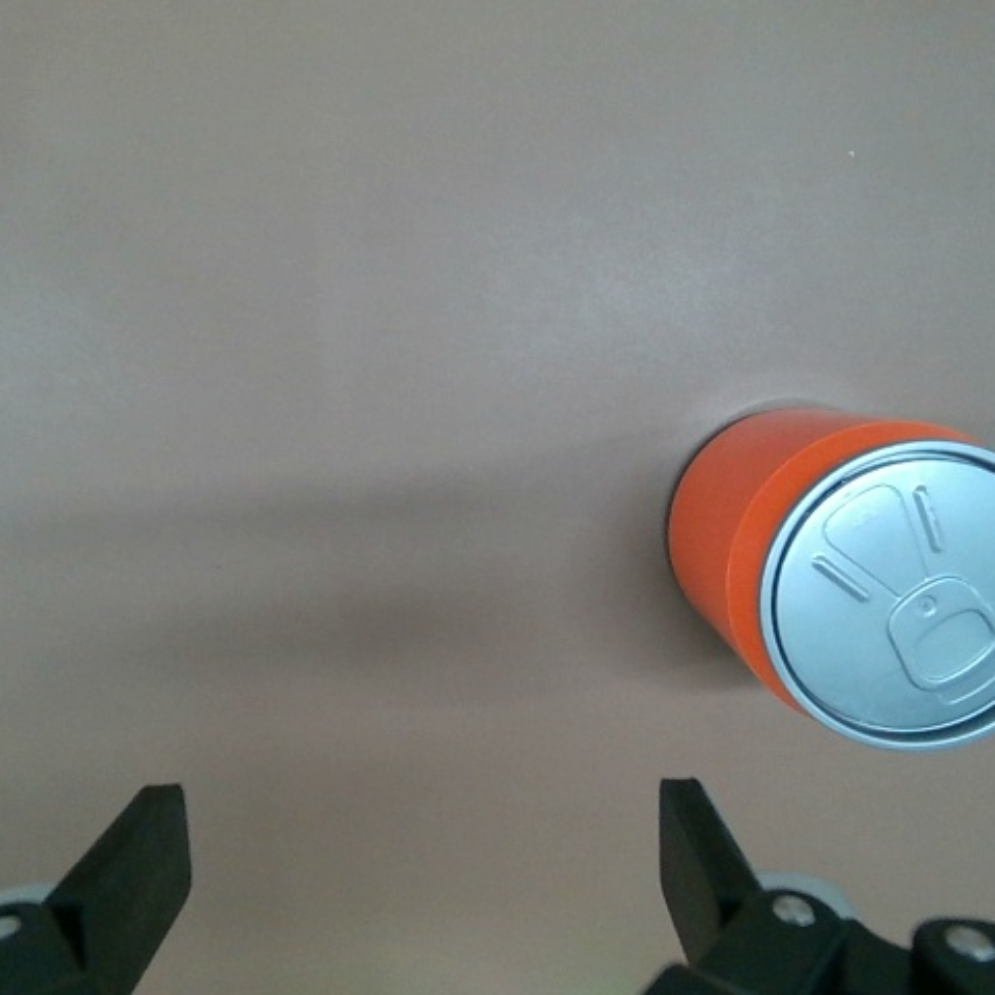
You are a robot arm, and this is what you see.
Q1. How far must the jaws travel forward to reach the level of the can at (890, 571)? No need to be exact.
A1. That'd be 25cm.

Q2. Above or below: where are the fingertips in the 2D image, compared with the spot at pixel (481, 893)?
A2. The fingertips appear above the spot at pixel (481, 893) in the 2D image.

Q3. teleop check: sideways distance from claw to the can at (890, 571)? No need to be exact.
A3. 23cm right, approximately.

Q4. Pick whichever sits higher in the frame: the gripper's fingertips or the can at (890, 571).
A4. The can at (890, 571) is higher in the frame.

